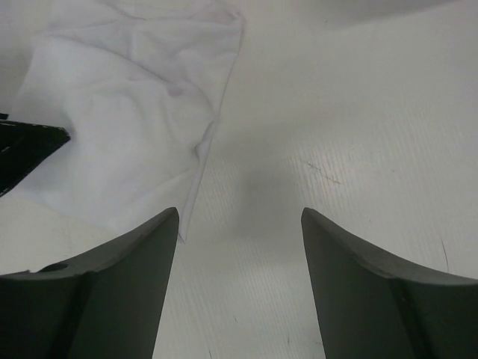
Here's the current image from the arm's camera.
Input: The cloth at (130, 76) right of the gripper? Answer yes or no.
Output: no
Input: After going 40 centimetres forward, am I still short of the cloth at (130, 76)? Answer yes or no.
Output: no
